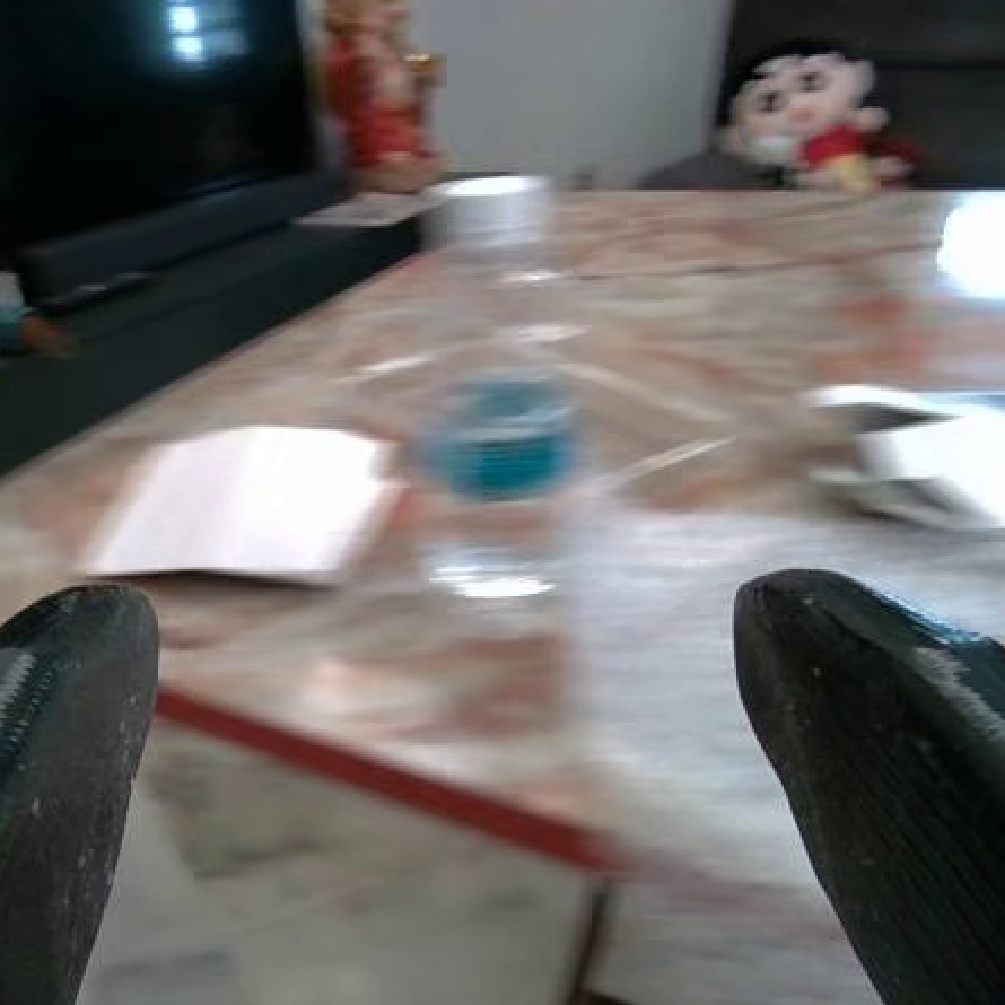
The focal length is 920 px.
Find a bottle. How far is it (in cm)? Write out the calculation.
Position in the image: (497, 446)
Endpoints: (497, 179), (497, 599)
Size in the image = 599 - 179 = 420 px
True size ≈ 13.6 cm
Depth = focal length * true size / size in the image = 920 * 13.6 / 420 = 29.8 cm
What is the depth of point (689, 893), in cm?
20.8
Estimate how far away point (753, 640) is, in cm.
9.9
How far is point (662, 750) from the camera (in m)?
0.23
